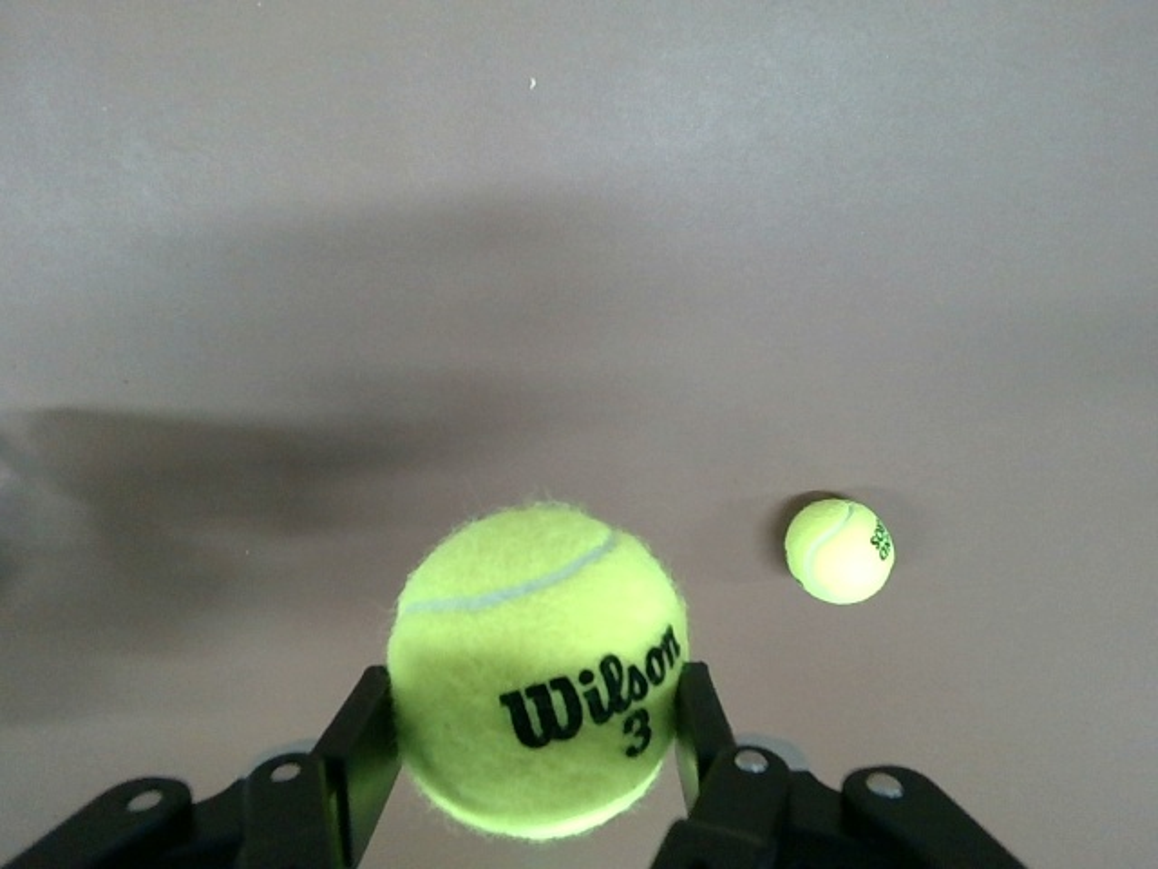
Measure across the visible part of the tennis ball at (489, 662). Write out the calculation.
Physical size: about 5.7 cm
Edges: (387, 645), (674, 694)
Size in the image = sqrt((674 - 387)^2 + (694 - 645)^2) = 291 px
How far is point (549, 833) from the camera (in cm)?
13.4
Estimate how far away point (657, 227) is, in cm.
42.0
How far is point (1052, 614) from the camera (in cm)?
51.0
